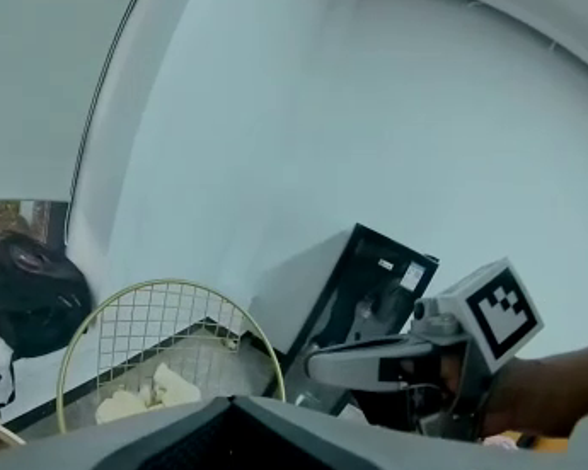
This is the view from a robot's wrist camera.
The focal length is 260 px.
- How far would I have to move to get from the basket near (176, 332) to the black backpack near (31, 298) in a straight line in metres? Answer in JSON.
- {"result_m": 0.98}
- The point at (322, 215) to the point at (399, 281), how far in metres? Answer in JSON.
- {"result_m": 0.62}
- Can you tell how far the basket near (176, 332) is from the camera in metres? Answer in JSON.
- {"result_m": 1.27}
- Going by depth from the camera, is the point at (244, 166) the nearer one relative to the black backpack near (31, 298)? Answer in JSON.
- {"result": false}
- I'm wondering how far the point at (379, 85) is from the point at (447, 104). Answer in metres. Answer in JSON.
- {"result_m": 0.40}
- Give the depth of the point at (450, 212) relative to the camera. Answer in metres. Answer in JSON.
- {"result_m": 1.40}
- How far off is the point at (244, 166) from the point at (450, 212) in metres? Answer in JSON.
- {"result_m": 1.14}
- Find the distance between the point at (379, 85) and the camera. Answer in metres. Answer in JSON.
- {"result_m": 1.46}
